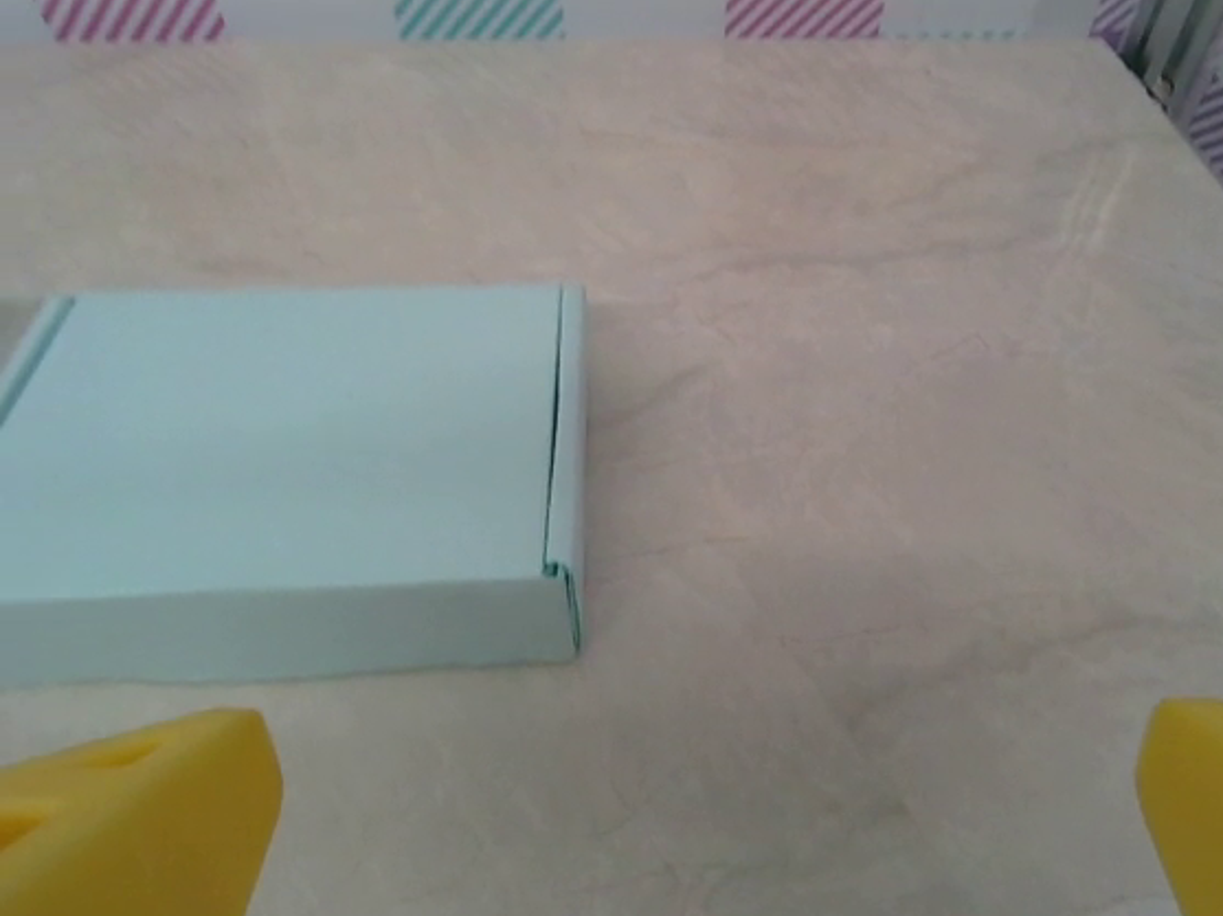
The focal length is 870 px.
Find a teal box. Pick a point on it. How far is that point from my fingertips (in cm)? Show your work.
Where the fingertips would meet: pixel (706, 750), depth ≈ 9.3 cm
Teal box: pixel (279, 482), depth ≈ 20.8 cm
Forward = object depth - fingertip depth = 20.8 - 9.3 = 11.5 cm
Right of the fingertips ≈ -10.1 cm
Down from the fingertips ≈ -2.1 cm
Distance = √(forward² + right² + down²) = √(11.5² + (-10.1)² + (-2.1)²) = 15.4 cm
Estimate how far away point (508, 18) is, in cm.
45.5
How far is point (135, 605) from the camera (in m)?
0.190
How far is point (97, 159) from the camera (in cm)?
36.6
